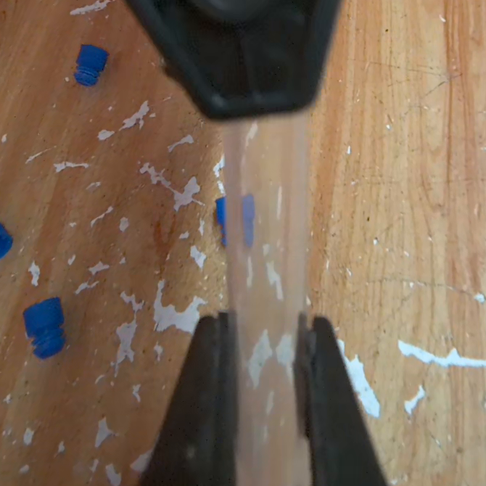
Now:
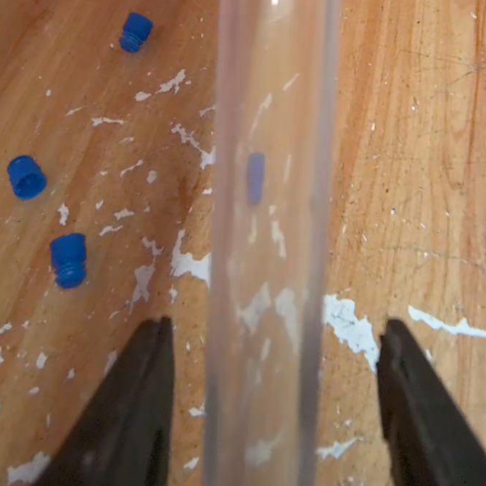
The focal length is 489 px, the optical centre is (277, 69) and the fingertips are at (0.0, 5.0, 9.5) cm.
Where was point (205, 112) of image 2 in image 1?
[174, 147]
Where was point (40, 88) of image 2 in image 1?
out of view
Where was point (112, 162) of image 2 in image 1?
[81, 212]
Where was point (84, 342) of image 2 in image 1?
[71, 411]
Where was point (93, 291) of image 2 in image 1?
[74, 356]
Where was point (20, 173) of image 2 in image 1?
out of view
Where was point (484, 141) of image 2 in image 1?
[461, 156]
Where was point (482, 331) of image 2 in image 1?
[472, 360]
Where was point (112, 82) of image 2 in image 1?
[71, 121]
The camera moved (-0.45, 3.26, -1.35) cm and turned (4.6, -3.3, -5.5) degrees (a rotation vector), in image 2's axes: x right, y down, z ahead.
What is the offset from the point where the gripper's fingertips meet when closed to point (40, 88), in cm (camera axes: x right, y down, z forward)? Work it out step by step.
In image 1: out of view, so can't triangulate
Depth: about 31.3 cm
Right of the camera = (x - centre x) * depth / focal length = (40 - 277) * 31.3 / 489 = -15.2 cm
Down from the camera = (y - centre y) * depth / focal length = (88 - 69) * 31.3 / 489 = 1.2 cm
From the fingertips = (right, down, depth) - fingertips = (-15.2, 1.2, 31.3) - (0.0, 5.0, 9.5) = (-15.2, -3.8, 21.8) cm
Would closing now pinch that exact spot? no
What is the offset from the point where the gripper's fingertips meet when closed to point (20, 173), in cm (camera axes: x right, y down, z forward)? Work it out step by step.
In image 1: out of view, so can't triangulate
Depth: about 26.2 cm
Right of the camera: about -13.8 cm
Down from the camera: about 5.3 cm
From the fingertips = (right, down, depth) - fingertips = (-13.8, 5.3, 26.2) - (0.0, 5.0, 9.5) = (-13.8, 0.3, 16.7) cm
Would closing now pinch that exact spot? no
